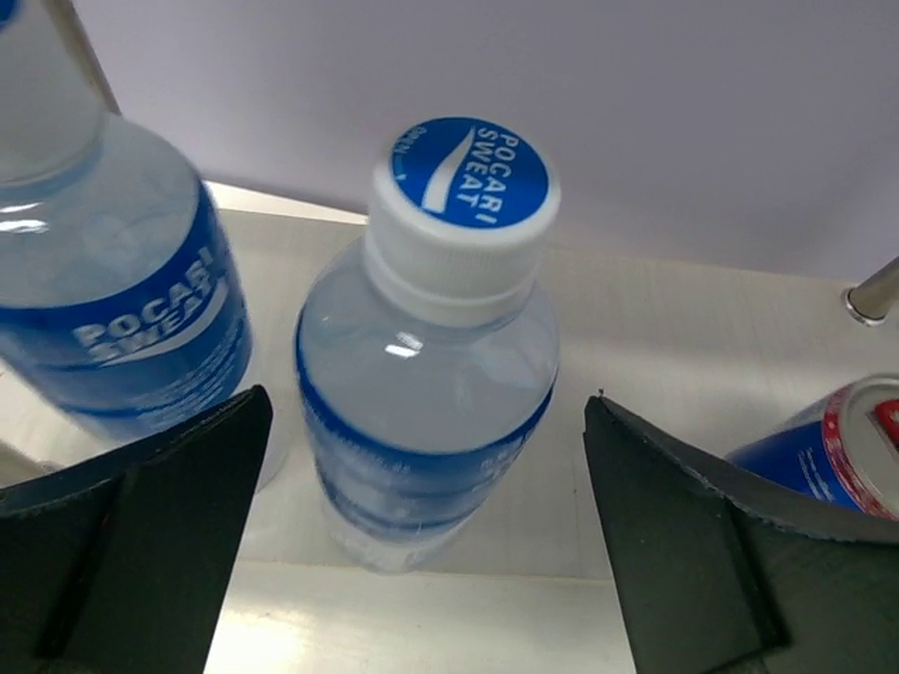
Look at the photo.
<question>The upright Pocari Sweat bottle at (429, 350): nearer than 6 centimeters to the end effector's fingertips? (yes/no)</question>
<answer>Yes</answer>
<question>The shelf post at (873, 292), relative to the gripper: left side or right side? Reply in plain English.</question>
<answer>Looks like right.</answer>
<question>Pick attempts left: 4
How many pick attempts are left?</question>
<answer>4 pick attempts are left.</answer>
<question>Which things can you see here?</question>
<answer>I can see two Pocari Sweat bottles, part of a blue and red can, metal rods and two dark gripper fingers.</answer>
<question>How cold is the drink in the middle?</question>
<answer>I can't tell its temperature from a photo.</answer>
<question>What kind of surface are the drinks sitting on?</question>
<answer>They are on a smooth, pale, shelf-like surface in front of a plain greyish wall.</answer>
